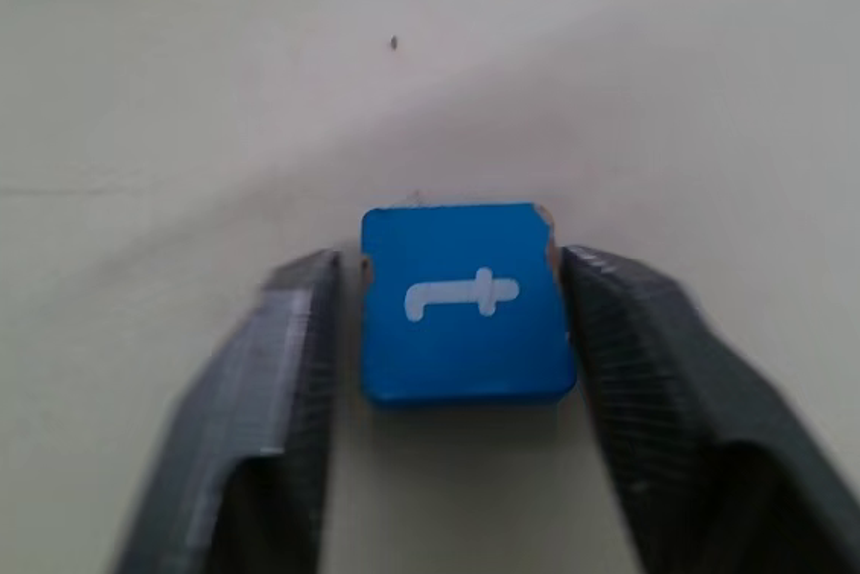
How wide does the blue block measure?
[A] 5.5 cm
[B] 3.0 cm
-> [B] 3.0 cm
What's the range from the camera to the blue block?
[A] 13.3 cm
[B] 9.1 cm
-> [B] 9.1 cm
